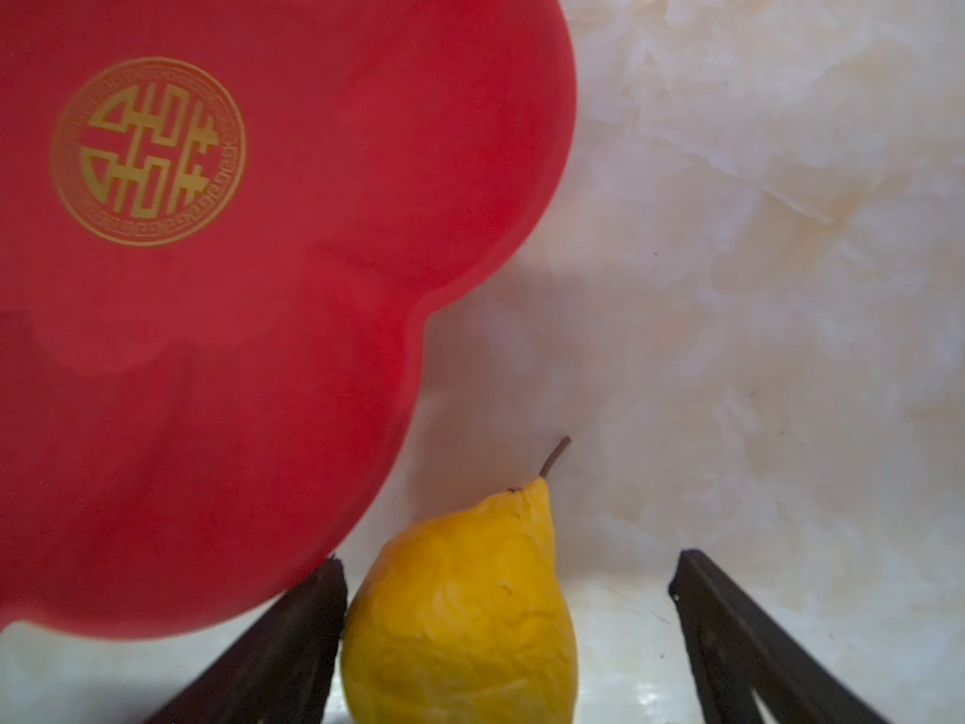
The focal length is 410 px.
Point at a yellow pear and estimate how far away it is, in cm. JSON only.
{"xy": [459, 627], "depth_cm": 7.6}
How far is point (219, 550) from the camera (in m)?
0.08
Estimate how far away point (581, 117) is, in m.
0.14
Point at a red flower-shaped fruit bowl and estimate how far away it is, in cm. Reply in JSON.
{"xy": [237, 182], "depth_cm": 13.1}
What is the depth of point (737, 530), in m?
0.13
